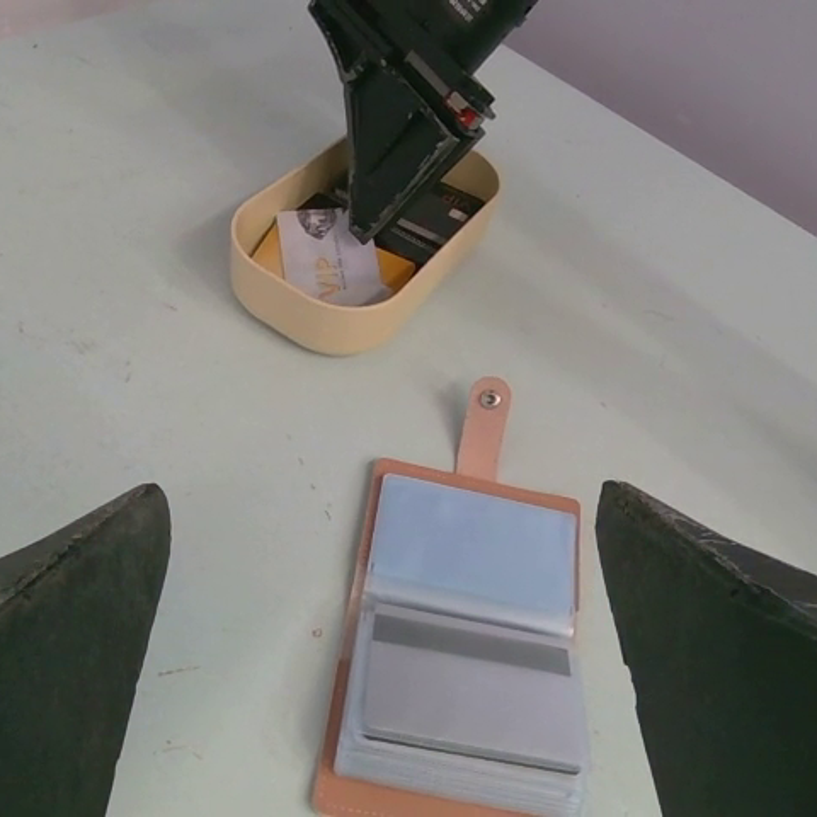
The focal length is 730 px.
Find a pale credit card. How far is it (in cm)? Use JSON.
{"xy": [329, 262], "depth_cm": 41.8}
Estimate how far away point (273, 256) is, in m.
0.418
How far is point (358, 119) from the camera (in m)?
0.392
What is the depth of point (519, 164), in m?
0.558
